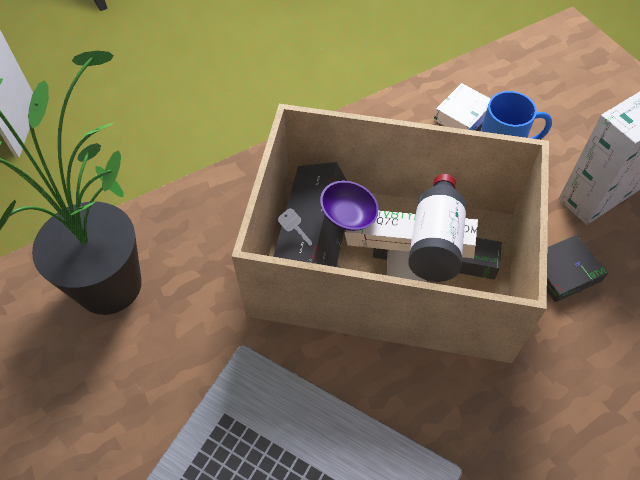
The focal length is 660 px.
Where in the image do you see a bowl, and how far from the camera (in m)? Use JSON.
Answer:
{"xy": [349, 205], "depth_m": 0.927}

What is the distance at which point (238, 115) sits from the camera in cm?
239.2

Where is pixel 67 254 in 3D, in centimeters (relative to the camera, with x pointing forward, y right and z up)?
(86.9, -33.4, -1.9)

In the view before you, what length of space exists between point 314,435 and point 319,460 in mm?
32

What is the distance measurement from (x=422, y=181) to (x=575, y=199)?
0.790 ft

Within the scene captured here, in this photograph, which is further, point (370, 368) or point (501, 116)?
point (501, 116)

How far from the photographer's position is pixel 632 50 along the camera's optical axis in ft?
8.372

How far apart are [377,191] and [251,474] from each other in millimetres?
475

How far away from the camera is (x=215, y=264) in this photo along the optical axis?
100.0cm

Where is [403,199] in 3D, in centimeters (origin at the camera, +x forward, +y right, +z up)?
(105.7, 13.4, 6.5)

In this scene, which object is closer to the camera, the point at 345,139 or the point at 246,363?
the point at 246,363

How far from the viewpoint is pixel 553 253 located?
975 mm

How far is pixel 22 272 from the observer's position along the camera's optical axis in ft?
3.268

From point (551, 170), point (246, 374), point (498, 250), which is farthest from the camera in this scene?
point (551, 170)

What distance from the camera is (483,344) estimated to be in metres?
0.879

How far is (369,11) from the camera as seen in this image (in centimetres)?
268.9

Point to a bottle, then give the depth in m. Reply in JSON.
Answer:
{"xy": [438, 232], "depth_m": 0.799}

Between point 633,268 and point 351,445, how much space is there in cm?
50.6

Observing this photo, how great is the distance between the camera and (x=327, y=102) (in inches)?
95.34
